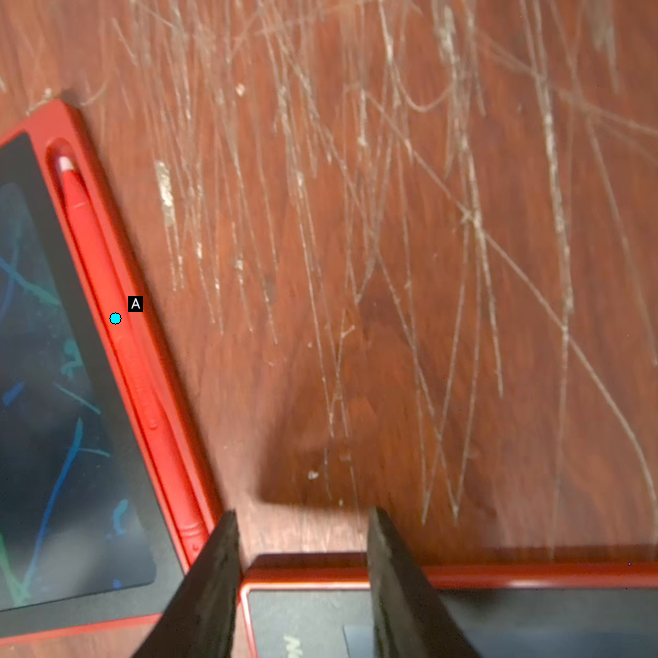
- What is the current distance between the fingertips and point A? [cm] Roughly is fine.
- 8 centimeters.
